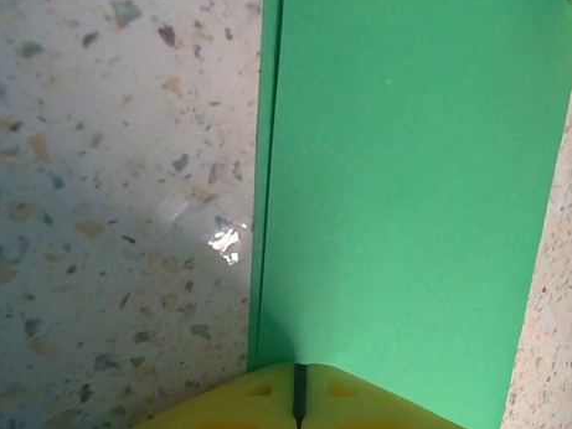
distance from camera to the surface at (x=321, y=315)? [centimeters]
roughly 9.3 cm
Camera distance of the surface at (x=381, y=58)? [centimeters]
roughly 8.2 cm
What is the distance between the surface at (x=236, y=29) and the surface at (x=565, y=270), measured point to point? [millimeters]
roughly 151 mm
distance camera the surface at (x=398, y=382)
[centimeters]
roughly 11.9 cm
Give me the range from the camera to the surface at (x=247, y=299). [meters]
roughly 0.081 m
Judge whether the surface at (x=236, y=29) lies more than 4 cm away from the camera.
yes
